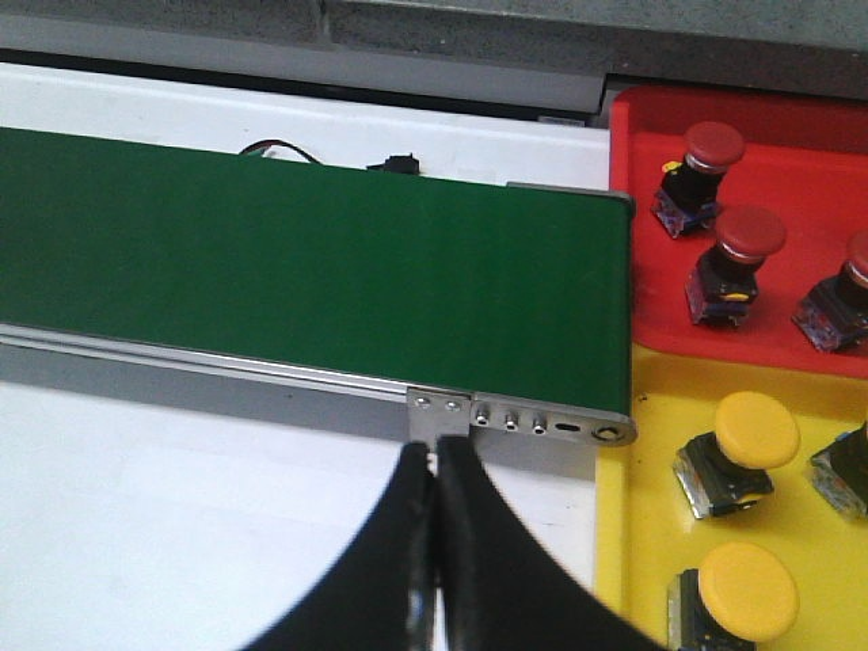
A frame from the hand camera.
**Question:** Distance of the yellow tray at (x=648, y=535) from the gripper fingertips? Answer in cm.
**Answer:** Something like 27.4 centimeters.

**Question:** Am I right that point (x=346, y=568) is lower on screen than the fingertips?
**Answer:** Yes.

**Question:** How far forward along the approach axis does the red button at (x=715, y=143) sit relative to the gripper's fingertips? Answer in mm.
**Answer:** Something like 333 millimeters.

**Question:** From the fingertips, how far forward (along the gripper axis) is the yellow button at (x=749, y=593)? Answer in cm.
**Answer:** Approximately 11.1 centimeters.

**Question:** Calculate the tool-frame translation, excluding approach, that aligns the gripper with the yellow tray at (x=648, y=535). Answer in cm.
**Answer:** Move 11.0 centimeters right and 16.3 centimeters down.

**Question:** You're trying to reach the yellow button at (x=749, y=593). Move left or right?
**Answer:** Going by the photo, right.

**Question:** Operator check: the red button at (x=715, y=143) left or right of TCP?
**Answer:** For the red button at (x=715, y=143), it's right.

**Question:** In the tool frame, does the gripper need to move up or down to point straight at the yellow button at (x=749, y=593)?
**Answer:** Move down.

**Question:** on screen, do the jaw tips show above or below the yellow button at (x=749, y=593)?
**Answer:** The jaw tips appear above the yellow button at (x=749, y=593) in the image.

